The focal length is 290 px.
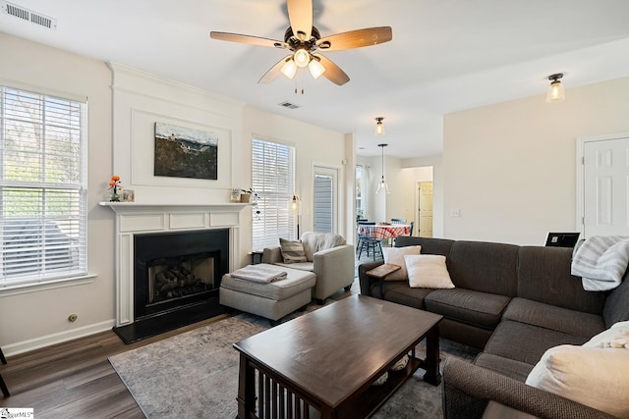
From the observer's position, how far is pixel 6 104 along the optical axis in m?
2.48

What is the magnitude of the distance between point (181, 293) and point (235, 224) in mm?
1103

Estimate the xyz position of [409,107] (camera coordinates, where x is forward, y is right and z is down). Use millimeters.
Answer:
(4293, 1400, -1509)

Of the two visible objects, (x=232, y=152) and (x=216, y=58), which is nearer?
(x=216, y=58)

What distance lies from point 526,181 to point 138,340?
490 cm

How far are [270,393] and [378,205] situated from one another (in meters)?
7.61

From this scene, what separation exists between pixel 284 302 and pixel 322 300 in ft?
2.30

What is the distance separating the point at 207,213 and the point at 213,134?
105cm

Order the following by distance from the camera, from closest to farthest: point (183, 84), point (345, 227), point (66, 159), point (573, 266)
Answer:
point (573, 266), point (66, 159), point (183, 84), point (345, 227)

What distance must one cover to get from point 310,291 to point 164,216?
1.90 m

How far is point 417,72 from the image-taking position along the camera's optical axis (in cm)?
312

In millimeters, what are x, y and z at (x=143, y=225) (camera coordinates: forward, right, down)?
(3174, -1861, 172)

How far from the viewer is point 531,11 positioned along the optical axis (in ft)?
7.00

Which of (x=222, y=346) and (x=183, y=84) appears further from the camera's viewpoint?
(x=183, y=84)

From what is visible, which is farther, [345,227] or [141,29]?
[345,227]

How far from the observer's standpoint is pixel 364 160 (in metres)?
8.83

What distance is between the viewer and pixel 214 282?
3.88 metres

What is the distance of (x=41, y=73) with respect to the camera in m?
2.63

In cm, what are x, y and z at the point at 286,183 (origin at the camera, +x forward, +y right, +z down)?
(493, -48, -45)

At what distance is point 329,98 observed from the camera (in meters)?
3.94

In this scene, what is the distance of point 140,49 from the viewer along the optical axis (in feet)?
8.91

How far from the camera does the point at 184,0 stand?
2.04 m

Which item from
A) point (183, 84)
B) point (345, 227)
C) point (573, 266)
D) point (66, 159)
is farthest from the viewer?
point (345, 227)
